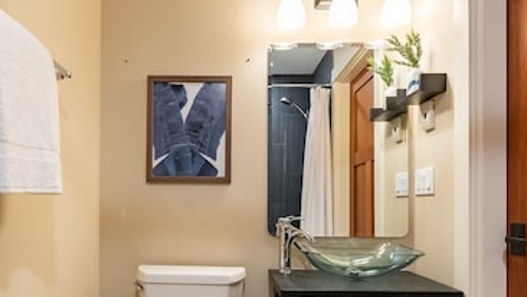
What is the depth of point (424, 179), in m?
1.76
